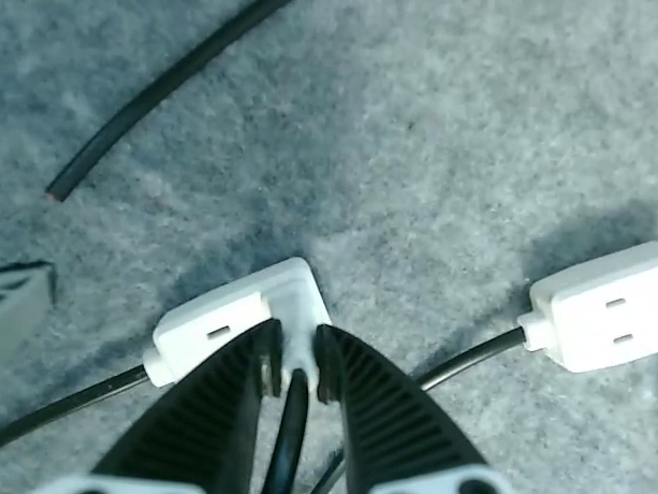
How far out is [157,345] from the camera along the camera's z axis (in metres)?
0.135

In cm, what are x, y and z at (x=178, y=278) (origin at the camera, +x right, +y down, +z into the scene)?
(-4.1, 0.9, 13.4)

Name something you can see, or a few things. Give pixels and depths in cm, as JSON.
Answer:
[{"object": "white plug", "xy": [298, 356], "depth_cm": 12.2}, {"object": "grey carpet", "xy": [463, 150], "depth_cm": 12.8}]

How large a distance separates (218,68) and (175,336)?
7.2 centimetres

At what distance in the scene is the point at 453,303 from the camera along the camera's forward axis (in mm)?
138

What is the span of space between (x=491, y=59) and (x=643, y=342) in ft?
0.276

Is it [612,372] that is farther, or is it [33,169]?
[612,372]

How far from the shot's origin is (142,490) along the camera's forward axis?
0.249 feet

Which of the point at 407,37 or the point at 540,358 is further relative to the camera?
the point at 540,358

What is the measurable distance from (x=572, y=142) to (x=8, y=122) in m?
0.146

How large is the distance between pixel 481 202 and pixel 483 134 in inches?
0.71

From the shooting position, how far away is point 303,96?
12.3cm

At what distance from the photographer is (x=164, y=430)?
0.088 m

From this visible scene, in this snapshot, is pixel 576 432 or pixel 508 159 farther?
pixel 576 432

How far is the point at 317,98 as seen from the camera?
12.3 cm

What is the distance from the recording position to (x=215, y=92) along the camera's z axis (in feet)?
0.402

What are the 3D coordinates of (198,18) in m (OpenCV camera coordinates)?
(-0.032, -0.055, 0.118)

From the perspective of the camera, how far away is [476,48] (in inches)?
4.78
